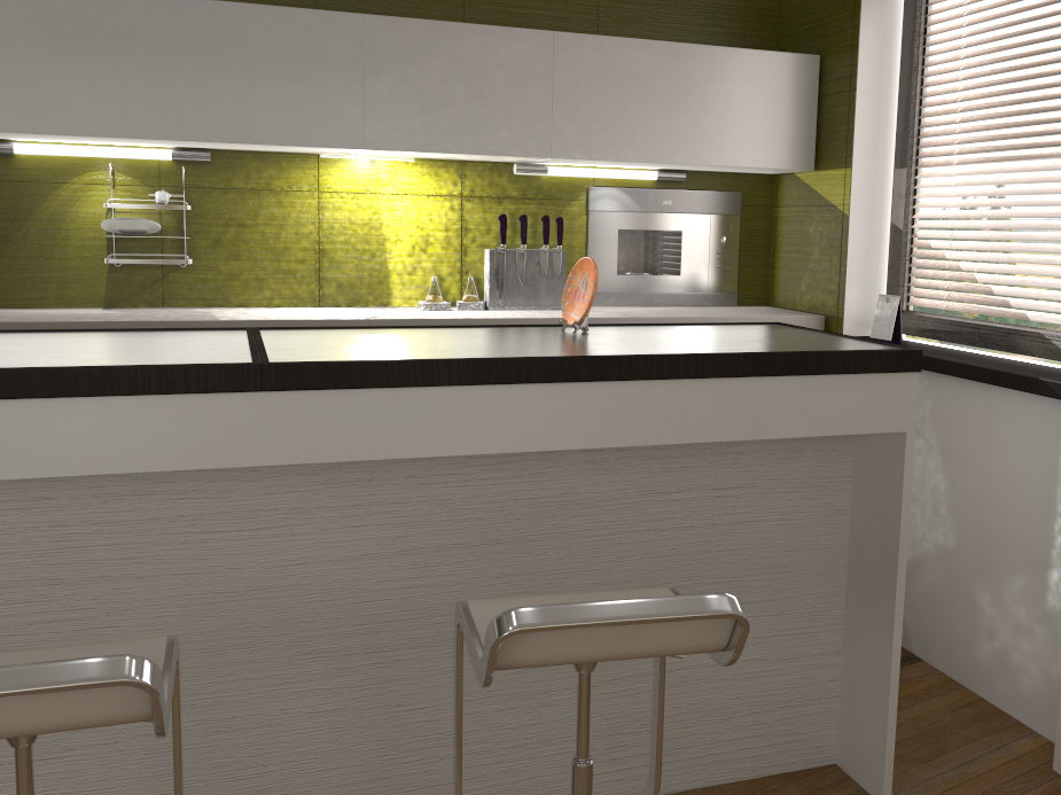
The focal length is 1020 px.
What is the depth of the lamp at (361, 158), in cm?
366.3
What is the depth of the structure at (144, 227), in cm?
339.8
